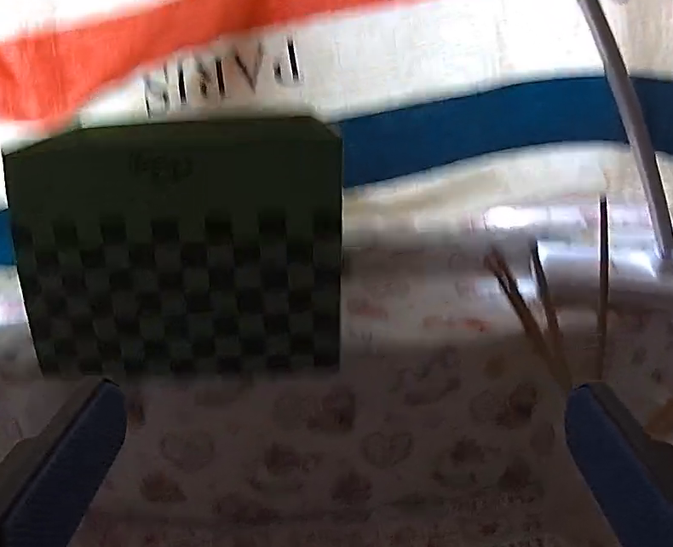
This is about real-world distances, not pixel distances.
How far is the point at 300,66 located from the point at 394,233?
0.15 m

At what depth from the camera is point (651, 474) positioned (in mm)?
73

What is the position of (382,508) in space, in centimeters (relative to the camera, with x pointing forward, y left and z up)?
(36.3, -3.4, -17.6)

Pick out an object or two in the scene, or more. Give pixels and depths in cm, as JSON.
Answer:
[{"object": "green checkered box", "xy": [183, 250], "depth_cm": 25.0}]

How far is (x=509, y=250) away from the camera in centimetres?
43.2

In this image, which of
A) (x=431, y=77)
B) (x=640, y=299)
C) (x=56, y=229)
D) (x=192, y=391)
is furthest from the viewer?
(x=431, y=77)

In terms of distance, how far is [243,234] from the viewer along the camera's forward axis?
25.2 cm

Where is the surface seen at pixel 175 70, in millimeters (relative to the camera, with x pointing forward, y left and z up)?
(357, 121, 150)

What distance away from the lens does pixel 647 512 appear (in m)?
0.07

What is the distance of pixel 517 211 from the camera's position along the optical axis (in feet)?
1.43

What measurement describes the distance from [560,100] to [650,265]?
0.15 meters

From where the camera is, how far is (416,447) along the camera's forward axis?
1.139 ft

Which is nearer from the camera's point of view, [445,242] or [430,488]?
[430,488]

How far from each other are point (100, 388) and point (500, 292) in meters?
0.33

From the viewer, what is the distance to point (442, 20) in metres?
0.36

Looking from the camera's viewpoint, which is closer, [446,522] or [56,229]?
[56,229]

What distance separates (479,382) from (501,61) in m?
0.24

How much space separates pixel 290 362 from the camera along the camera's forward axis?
28.3 cm
